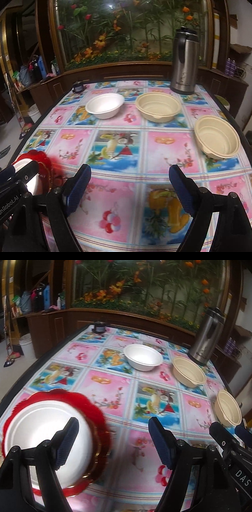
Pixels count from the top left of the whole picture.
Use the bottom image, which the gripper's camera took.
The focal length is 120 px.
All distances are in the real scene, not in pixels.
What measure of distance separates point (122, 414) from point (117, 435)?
5.4 cm

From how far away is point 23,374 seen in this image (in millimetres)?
279

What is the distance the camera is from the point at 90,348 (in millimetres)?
437

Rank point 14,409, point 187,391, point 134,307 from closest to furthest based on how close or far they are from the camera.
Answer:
point 14,409
point 187,391
point 134,307

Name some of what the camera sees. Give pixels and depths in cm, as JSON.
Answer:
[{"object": "white foam bowl", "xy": [143, 357], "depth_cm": 42.2}, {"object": "red scalloped plate", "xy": [88, 407], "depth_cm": 21.1}, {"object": "table", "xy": [138, 454], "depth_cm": 20.4}, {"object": "white foam plate", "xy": [41, 430], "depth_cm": 16.6}]

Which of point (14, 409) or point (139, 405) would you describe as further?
point (139, 405)

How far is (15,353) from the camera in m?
1.359

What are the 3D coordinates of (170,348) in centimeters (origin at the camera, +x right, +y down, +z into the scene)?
(23.4, -19.2, 57.5)

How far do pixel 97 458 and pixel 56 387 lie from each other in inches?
8.49

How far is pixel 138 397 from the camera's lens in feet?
1.001

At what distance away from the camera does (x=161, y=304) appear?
1.071 m

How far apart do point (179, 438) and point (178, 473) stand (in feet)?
0.734

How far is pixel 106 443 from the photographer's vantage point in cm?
17.6

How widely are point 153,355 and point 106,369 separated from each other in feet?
0.583

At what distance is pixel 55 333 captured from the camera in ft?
4.011

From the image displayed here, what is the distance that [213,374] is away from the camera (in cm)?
50.6

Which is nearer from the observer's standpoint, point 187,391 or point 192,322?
point 187,391

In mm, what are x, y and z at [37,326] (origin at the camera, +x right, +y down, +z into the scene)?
(-1122, -789, 1086)
